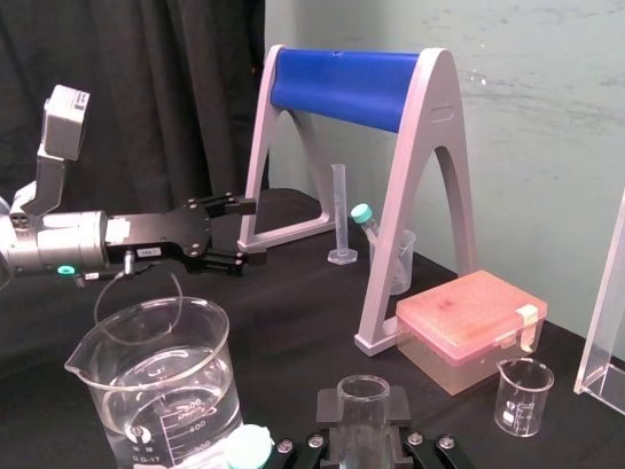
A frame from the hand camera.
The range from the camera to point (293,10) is 125.3 centimetres.
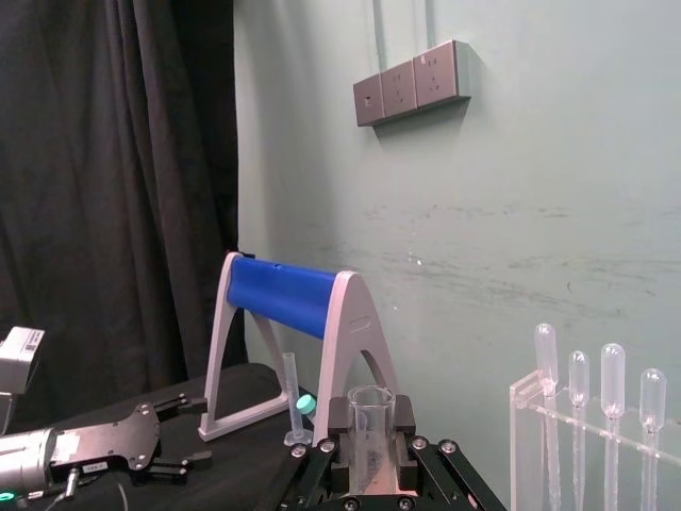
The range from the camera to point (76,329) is 113.5 centimetres.
